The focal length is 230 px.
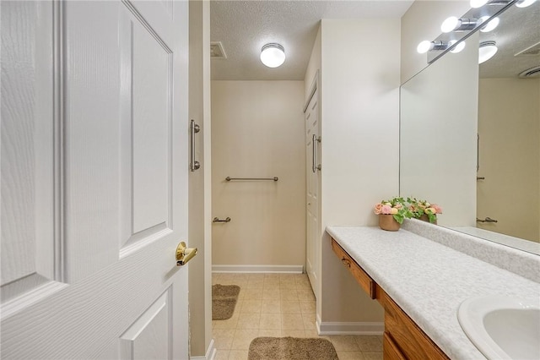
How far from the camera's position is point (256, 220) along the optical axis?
9.09 feet

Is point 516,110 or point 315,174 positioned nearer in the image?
point 516,110

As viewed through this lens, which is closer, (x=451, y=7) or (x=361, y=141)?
(x=451, y=7)

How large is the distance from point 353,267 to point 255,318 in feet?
3.51

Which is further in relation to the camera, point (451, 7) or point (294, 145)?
point (294, 145)

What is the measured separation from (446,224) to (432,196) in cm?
21

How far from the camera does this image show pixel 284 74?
2586 millimetres

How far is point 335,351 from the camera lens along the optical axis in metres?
1.50

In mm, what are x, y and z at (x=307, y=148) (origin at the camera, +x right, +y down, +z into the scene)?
(423, -356, 2562)

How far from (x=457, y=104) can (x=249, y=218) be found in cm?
218

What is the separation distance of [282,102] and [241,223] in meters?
1.54

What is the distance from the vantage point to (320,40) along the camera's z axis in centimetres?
173

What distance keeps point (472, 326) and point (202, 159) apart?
4.07 feet

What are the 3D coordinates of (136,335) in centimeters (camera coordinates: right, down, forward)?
(-29, 33, 49)

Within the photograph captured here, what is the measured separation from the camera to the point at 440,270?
88 cm

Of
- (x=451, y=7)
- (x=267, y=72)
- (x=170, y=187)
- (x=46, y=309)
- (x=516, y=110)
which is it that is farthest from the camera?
(x=267, y=72)

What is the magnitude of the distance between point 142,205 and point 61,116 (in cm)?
25

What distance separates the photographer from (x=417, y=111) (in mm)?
1521

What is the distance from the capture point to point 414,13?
1.53 meters

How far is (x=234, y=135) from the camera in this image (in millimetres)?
2758

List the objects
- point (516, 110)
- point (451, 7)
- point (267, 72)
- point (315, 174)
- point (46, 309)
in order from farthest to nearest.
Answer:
point (267, 72) → point (315, 174) → point (451, 7) → point (516, 110) → point (46, 309)

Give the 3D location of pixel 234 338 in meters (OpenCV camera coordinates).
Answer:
(-0.25, 1.13, 1.62)

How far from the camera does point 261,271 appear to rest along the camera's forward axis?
2742 mm
